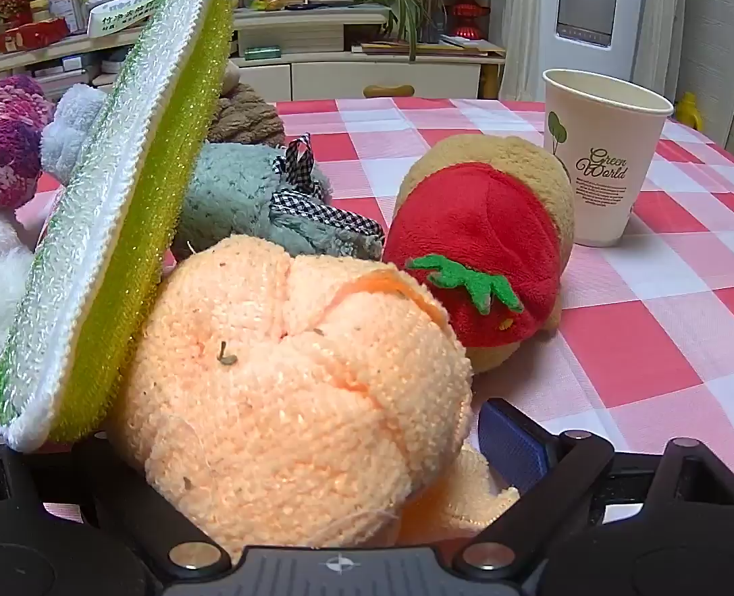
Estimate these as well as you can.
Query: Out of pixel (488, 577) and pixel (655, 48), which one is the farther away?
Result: pixel (655, 48)
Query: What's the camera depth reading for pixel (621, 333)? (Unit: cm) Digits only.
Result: 25
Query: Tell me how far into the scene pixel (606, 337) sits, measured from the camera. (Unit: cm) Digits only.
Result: 24
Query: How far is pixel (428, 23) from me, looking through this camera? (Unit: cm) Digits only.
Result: 168
